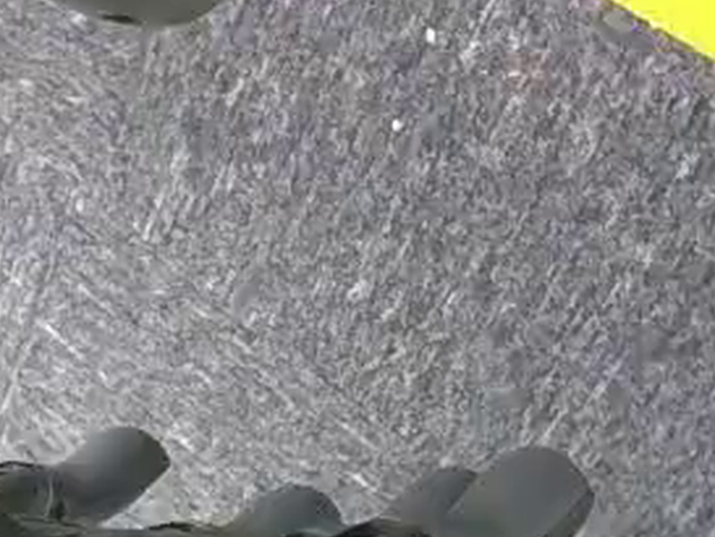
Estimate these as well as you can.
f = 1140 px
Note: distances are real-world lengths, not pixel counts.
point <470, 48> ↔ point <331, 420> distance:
0.27m
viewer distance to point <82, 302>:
0.88m
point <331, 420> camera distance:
0.79m
